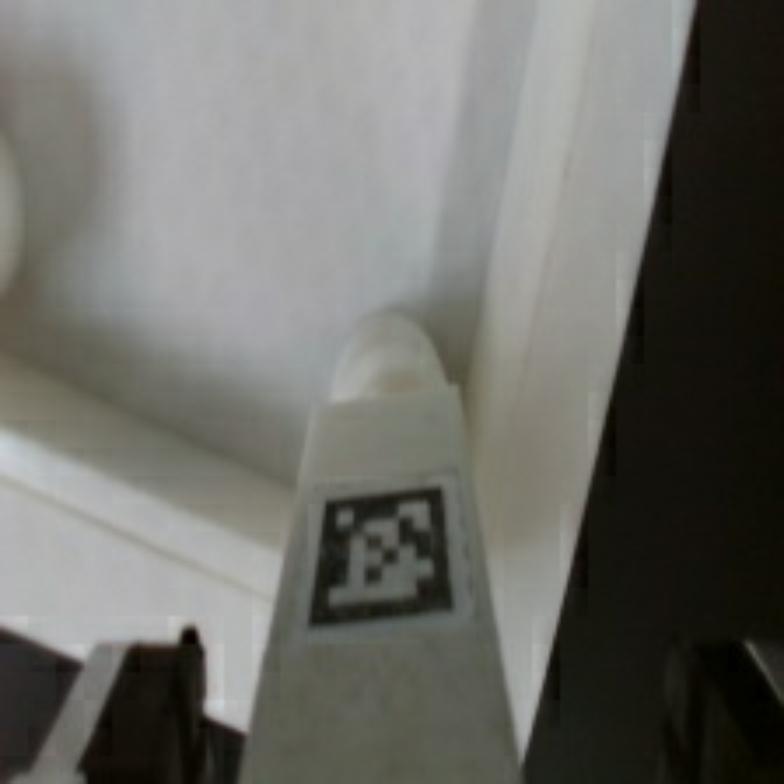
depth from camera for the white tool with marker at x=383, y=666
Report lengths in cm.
6.8

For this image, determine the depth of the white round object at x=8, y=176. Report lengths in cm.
13.5

